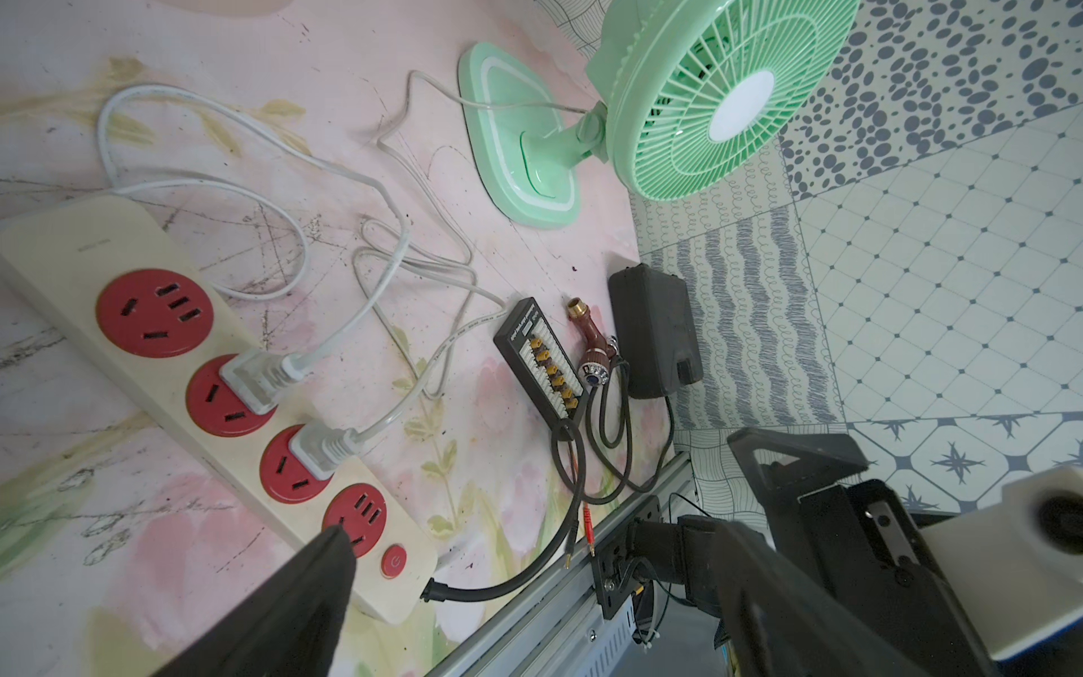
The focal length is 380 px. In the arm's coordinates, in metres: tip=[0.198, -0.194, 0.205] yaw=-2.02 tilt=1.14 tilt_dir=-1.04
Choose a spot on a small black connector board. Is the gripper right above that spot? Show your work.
Small black connector board: at (542, 358)
Going straight down, the gripper lands at: (285, 521)
Gap right in the image ≈ 0.217 m
Gap up in the image ≈ 0.137 m
Image right, in the arm's axes = (cos(yaw), sin(yaw)) = (cos(-2.02), sin(-2.02)) = (-0.434, -0.901)
Image up, in the arm's axes = (-sin(yaw), cos(yaw)) = (0.901, -0.434)
Move = gap right * image right + gap up * image up = 0.217 * (-0.434, -0.901) + 0.137 * (0.901, -0.434) = (0.029, -0.255) m
Target = tip + move = (0.198, -0.194) + (0.029, -0.255) = (0.227, -0.449) m
Length of the move = sqrt(0.029^2 + (-0.255)^2) = 0.257 m
Lined up (within 0.02 m)? 0.257 >= 0.02, so no
